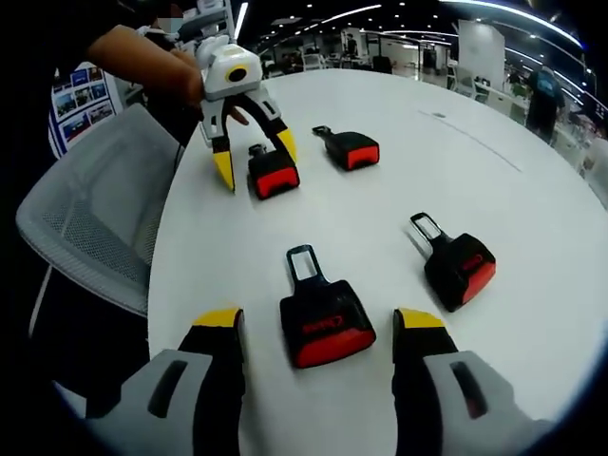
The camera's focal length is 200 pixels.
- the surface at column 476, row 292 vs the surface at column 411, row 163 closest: The surface at column 476, row 292.
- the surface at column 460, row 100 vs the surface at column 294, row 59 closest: The surface at column 460, row 100.
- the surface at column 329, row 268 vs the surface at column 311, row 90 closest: The surface at column 329, row 268.
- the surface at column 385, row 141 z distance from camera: 30.9 cm.
